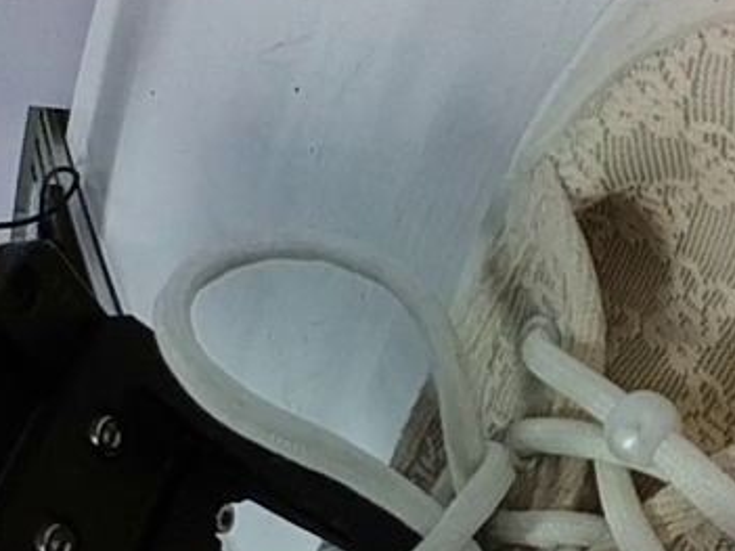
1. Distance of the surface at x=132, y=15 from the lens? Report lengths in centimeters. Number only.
45.4
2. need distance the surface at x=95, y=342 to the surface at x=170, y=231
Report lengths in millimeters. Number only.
253
